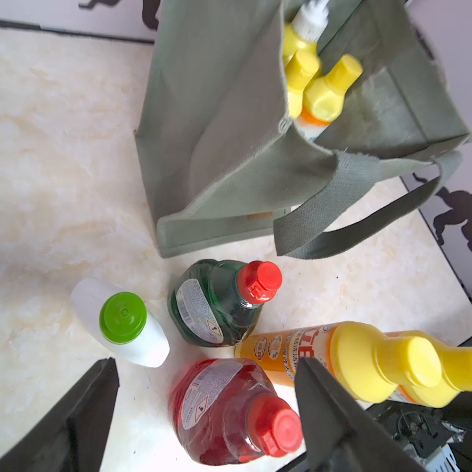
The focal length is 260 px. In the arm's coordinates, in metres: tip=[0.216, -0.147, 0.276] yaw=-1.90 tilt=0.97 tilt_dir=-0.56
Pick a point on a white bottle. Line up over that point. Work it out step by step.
White bottle: at (123, 317)
Going straight down, the gripper lands at: (137, 371)
Gap right in the picture ≈ -0.030 m
Gap up in the picture ≈ 0.028 m
Picture right, in the arm's axes = (cos(yaw), sin(yaw)) = (cos(-1.90), sin(-1.90)) = (-0.323, -0.946)
Picture up, in the arm's axes = (-sin(yaw), cos(yaw)) = (0.946, -0.323)
Move = gap right * picture right + gap up * picture up = -0.030 * (-0.323, -0.946) + 0.028 * (0.946, -0.323) = (0.036, 0.019) m
Target = tip + move = (0.216, -0.147) + (0.036, 0.019) = (0.252, -0.128) m
Distance to move = sqrt(0.036^2 + 0.019^2) = 0.041 m
Lined up before the move (within 0.02 m)? 0.041 >= 0.02, so no
